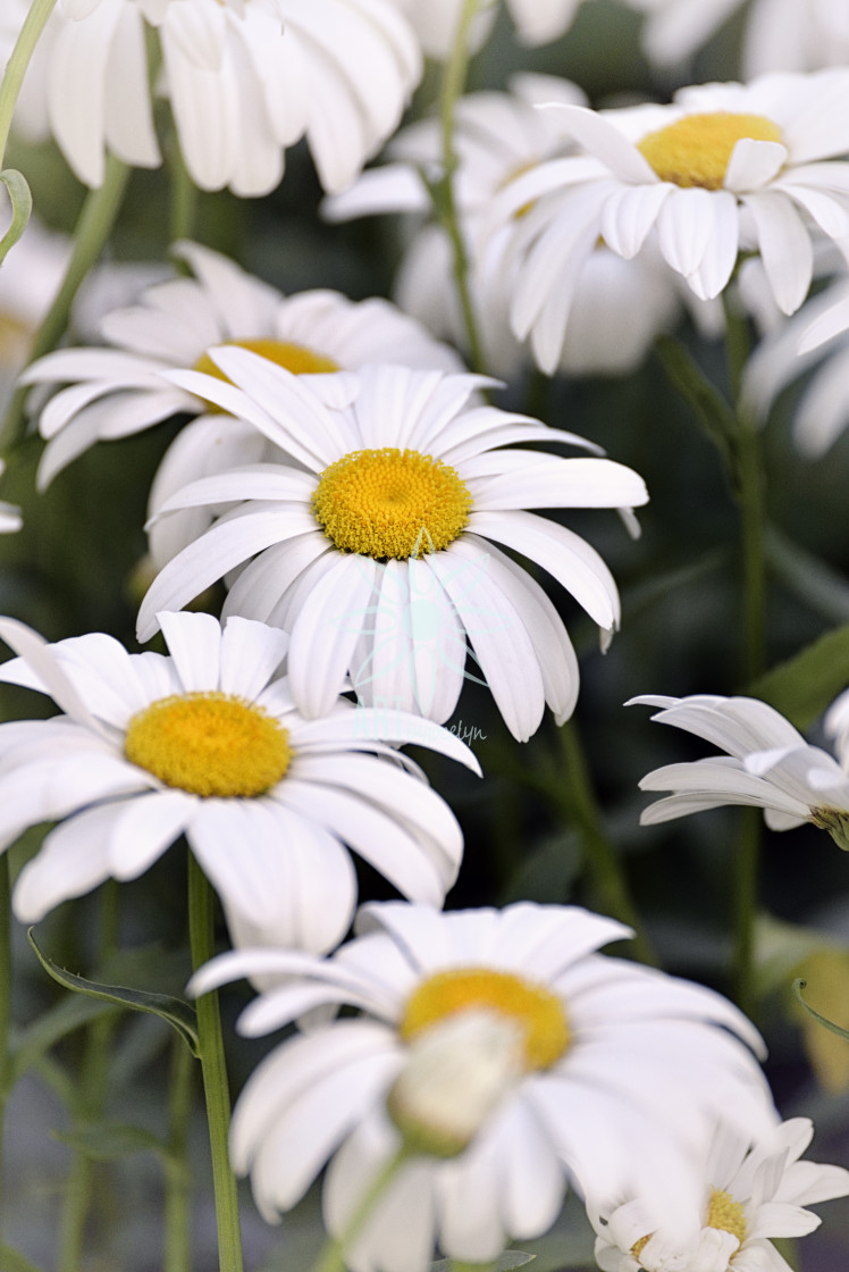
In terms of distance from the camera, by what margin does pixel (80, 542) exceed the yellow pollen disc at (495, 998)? 0.208 m
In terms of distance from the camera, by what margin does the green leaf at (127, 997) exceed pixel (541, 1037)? 0.039 m
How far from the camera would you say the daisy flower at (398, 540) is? 0.291 m
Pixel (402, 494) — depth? 0.295 m
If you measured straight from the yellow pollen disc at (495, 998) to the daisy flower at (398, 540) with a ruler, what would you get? 0.087 m
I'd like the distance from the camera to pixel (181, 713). 0.258 m
